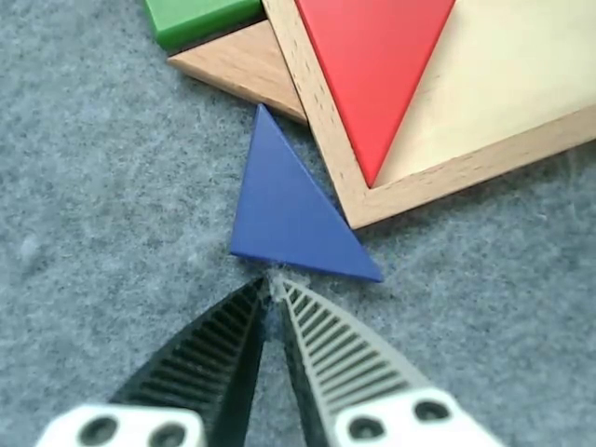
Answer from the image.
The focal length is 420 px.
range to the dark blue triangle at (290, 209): 4.9 inches
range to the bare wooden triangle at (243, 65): 5.1 inches
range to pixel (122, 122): 5.5 inches
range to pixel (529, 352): 5.0 inches
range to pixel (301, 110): 5.1 inches
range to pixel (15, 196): 5.6 inches
